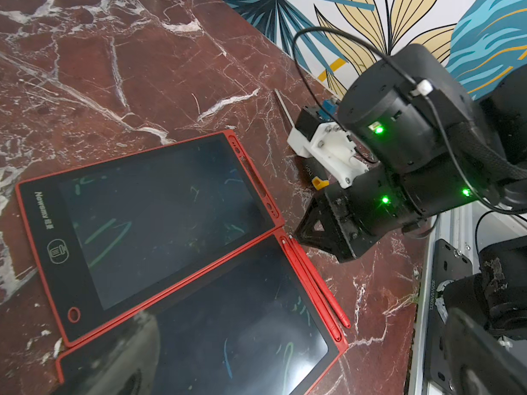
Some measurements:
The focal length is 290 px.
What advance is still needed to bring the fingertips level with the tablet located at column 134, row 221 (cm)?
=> Approx. 16.6 centimeters.
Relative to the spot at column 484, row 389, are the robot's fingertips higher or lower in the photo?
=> In the photo, the robot's fingertips appear higher than the spot at column 484, row 389.
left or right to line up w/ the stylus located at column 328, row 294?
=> My answer: right.
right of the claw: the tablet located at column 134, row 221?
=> No.
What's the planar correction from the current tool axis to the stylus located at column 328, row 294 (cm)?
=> You'd move 3.3 centimeters to the right and 20.0 centimeters down.
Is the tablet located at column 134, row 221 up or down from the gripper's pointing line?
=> Go down.
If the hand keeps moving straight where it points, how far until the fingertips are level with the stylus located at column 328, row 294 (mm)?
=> Approx. 173 millimeters.
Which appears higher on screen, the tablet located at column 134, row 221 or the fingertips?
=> The tablet located at column 134, row 221 is higher in the camera image.
